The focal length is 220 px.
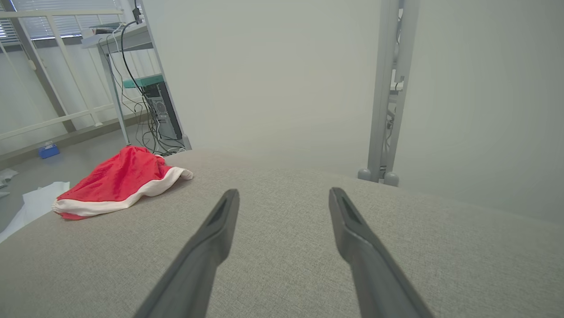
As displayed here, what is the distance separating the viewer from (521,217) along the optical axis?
282 millimetres

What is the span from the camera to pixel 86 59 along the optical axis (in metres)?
2.078

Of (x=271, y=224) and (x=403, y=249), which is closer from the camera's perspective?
(x=403, y=249)

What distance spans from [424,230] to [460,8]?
1.441ft

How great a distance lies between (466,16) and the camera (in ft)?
1.401

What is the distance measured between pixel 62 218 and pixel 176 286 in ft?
1.634

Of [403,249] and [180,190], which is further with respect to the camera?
[180,190]

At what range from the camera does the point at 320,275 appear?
0.219 meters

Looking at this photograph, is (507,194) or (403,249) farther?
(507,194)

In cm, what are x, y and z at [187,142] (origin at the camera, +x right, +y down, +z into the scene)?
(-50.3, -8.5, 119.0)

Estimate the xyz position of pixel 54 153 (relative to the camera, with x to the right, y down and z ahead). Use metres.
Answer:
(-1.895, -0.052, 1.801)

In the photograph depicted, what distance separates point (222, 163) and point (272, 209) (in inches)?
9.29

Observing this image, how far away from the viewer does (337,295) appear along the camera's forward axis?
0.652 feet

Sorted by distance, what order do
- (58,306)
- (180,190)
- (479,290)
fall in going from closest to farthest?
(479,290), (58,306), (180,190)

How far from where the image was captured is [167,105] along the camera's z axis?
170.8 centimetres

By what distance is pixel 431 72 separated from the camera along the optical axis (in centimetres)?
49.6

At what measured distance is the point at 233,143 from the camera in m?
0.989

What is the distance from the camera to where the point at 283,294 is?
0.206 meters

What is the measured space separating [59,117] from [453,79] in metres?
2.803

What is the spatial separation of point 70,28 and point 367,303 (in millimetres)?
2942

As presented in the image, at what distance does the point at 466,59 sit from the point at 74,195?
78.2 cm

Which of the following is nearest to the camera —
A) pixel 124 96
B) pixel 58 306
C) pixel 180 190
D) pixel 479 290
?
pixel 479 290

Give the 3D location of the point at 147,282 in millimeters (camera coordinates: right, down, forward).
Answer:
(-150, 138, 237)
